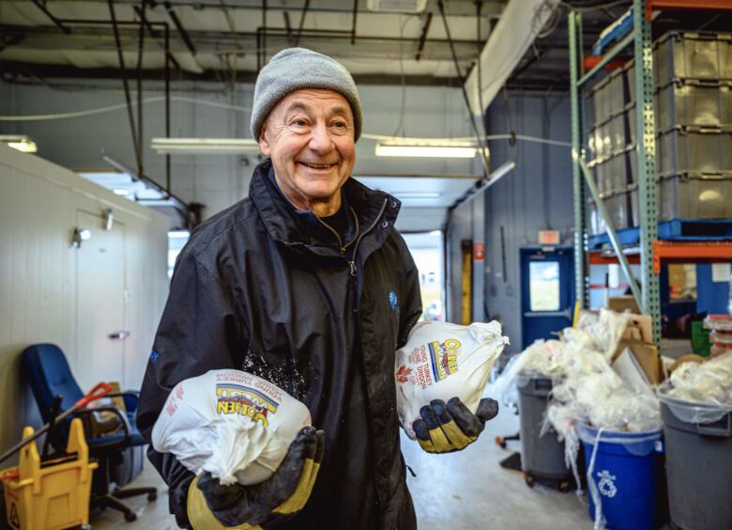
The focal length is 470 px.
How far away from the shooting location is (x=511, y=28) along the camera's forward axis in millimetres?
5699

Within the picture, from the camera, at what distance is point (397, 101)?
27.6ft

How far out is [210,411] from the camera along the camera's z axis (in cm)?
85

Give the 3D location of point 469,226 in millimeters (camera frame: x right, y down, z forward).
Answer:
(2044, -749, 9352)

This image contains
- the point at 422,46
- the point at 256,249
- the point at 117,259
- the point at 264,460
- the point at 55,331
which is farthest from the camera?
the point at 422,46

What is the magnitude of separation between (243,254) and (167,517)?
2916 mm

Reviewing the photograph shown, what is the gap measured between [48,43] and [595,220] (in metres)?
7.55

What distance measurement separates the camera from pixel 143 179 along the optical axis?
5996 mm

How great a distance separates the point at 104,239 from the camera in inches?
176

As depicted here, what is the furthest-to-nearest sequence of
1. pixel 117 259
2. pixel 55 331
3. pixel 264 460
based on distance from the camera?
pixel 117 259, pixel 55 331, pixel 264 460

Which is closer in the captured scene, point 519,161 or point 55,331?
point 55,331

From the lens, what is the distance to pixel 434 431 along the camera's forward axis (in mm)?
1129

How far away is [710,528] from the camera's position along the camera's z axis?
2307mm

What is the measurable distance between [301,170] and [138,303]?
4.90 metres

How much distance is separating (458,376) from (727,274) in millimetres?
4670

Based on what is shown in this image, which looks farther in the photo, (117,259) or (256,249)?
(117,259)

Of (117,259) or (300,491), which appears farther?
(117,259)

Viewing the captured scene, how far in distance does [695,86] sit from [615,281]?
6.50 m

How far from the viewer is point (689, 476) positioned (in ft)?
7.81

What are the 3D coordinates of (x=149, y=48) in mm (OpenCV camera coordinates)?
(-3152, -3152, 6914)

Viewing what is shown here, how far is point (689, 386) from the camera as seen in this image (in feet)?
8.00

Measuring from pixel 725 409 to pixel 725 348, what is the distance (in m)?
1.30

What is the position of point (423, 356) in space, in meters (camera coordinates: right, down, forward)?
(0.15, 0.24, 1.26)
